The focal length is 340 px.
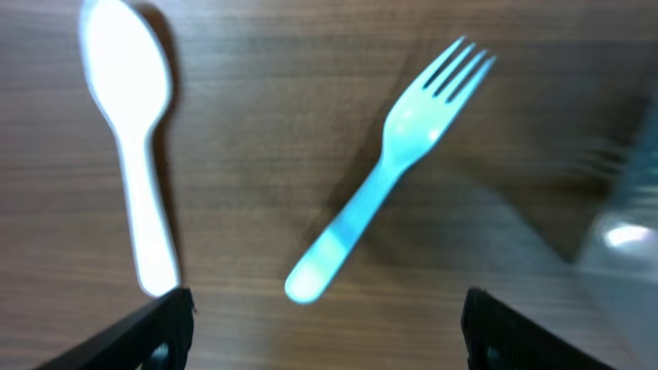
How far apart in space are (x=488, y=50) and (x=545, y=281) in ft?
0.460

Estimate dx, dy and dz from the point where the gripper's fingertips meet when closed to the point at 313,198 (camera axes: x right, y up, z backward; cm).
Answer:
(-0.8, 2.7, -8.5)

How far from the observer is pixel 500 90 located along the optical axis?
0.494ft

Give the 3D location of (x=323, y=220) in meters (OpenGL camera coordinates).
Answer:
(-0.004, -0.019, -0.186)

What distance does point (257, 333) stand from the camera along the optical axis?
0.752 ft

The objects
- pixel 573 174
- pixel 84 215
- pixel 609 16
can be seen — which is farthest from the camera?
pixel 84 215

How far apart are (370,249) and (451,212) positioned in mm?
50

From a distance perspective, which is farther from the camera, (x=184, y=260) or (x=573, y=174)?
(x=184, y=260)

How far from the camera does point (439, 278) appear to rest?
20.0cm

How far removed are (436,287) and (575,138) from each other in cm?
10.9

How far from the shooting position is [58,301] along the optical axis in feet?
0.742

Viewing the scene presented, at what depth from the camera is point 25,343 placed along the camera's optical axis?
0.811 feet

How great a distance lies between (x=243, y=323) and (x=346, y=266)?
86 millimetres

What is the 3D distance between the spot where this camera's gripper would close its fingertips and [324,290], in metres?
0.117

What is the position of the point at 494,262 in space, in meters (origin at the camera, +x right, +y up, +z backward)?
(0.095, -0.045, -0.193)

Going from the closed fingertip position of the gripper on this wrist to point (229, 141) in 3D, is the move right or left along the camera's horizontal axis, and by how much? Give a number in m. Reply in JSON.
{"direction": "left", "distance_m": 0.049}

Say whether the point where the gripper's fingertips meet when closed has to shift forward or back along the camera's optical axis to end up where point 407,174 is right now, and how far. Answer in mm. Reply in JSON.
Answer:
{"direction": "forward", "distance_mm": 76}

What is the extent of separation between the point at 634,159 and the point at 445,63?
0.107m

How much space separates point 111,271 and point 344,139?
173 millimetres

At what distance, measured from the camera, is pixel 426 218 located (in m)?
0.182

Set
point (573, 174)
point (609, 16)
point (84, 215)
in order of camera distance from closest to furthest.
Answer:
point (609, 16) < point (573, 174) < point (84, 215)

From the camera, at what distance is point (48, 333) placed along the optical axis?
241 mm

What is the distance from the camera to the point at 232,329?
229 mm

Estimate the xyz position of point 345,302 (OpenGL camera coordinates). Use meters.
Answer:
(0.010, -0.074, -0.213)

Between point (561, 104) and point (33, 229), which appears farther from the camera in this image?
point (33, 229)

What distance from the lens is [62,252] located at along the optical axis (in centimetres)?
20.6

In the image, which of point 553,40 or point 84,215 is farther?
point 84,215
